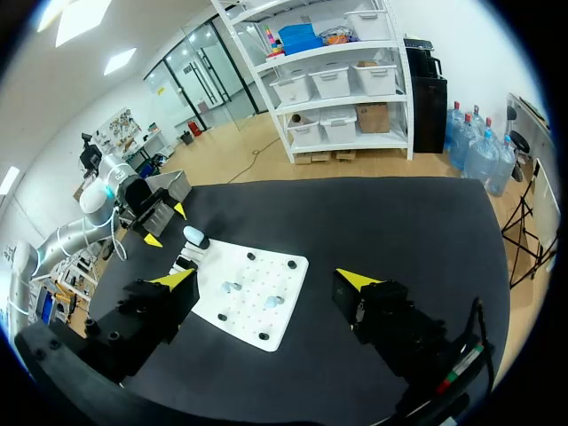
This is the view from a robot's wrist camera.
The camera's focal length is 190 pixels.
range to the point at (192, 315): 288 millimetres
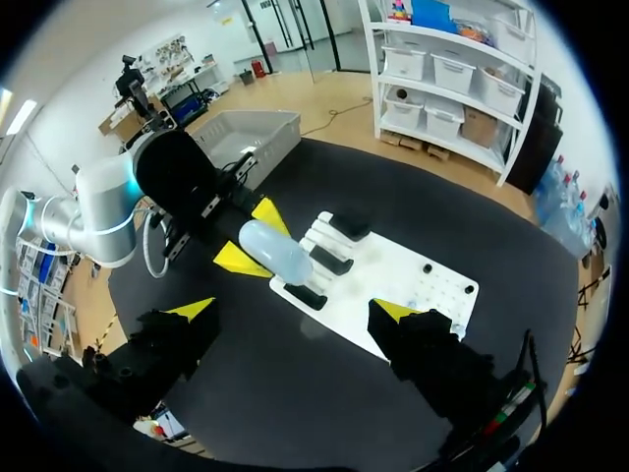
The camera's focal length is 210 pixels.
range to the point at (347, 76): 2512 millimetres
